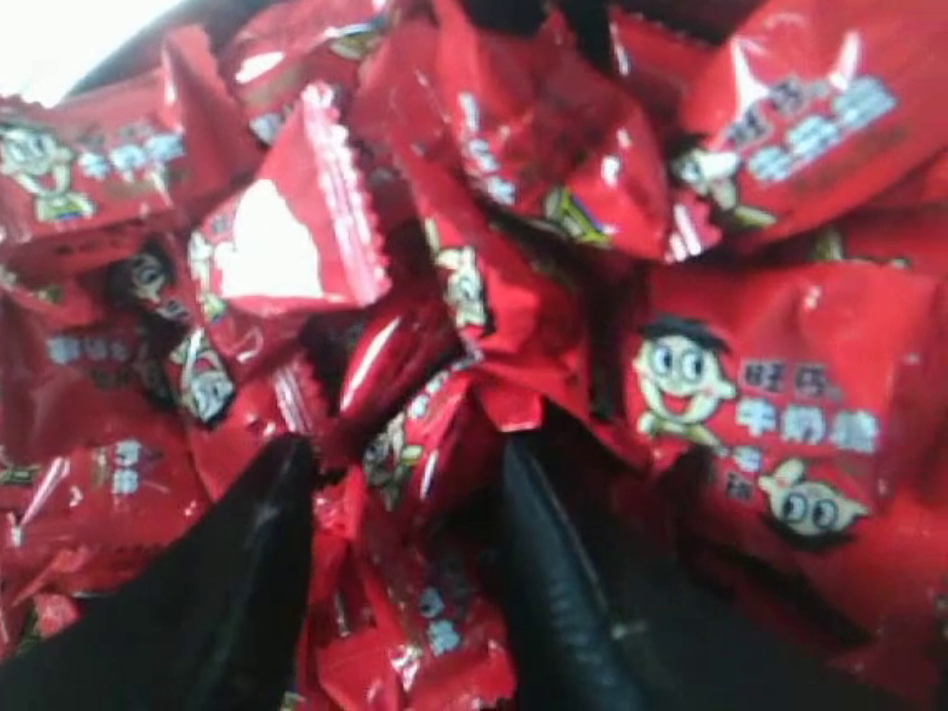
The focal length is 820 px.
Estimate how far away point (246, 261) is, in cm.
10.3
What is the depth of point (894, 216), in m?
0.082
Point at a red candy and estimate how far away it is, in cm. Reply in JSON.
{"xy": [817, 103], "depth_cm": 7.2}
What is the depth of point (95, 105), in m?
0.108
